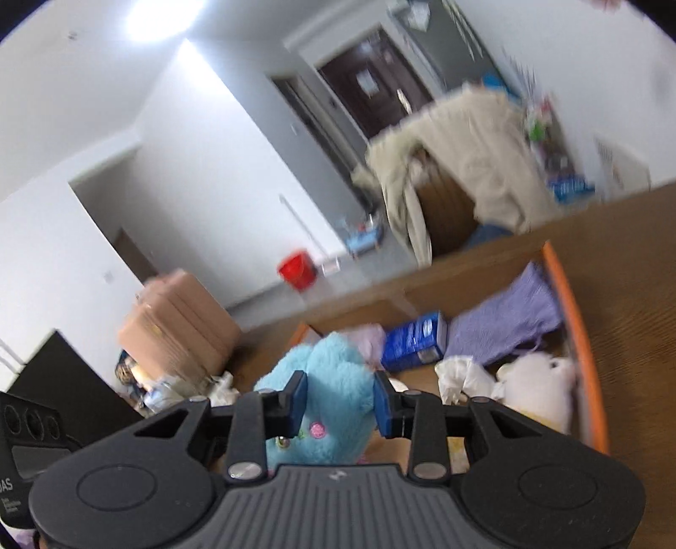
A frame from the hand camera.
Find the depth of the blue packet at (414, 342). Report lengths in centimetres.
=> approximately 33 centimetres
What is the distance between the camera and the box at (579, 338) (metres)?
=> approximately 0.17 metres
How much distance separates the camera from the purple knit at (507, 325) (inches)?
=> approximately 10 inches
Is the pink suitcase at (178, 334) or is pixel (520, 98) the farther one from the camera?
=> pixel (520, 98)
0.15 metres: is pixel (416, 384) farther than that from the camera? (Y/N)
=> Y
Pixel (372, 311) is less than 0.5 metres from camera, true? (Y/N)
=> Y
